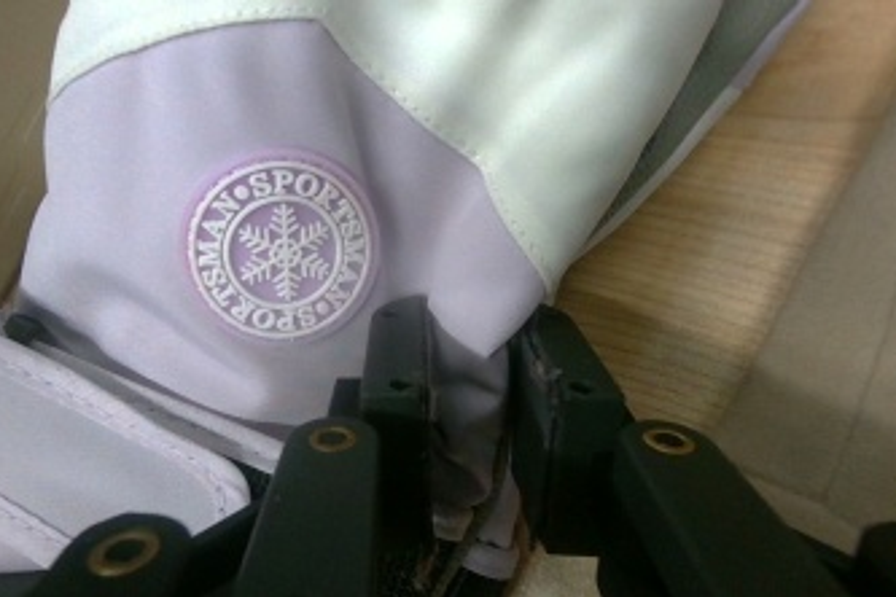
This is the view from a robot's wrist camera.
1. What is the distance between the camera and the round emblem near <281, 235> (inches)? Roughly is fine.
The round emblem near <281, 235> sits about 3 in away.
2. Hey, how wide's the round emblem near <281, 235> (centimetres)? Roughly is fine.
Best guess: 3 cm.
